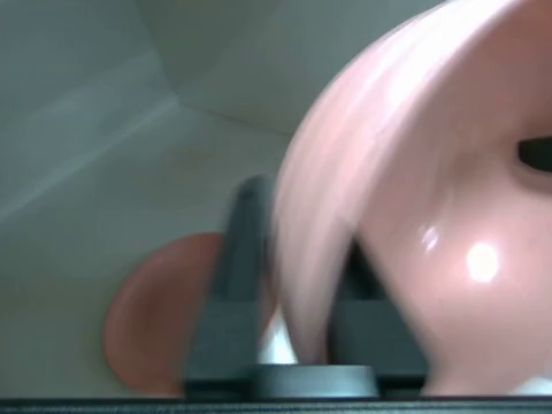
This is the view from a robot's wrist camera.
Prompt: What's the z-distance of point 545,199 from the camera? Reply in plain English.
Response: It's roughly 148 millimetres from the lens.

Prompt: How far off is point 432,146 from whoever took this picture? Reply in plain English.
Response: Its depth is about 143 millimetres.

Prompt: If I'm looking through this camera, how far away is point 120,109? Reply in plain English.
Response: It's 581 millimetres away.

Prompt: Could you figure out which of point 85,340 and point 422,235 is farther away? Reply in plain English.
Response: That would be point 85,340.

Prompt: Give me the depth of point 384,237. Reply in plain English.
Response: Its depth is about 147 millimetres.

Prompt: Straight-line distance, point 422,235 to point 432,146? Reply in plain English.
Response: ~35 millimetres

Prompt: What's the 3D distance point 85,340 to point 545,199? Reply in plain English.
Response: Straight line: 386 millimetres.

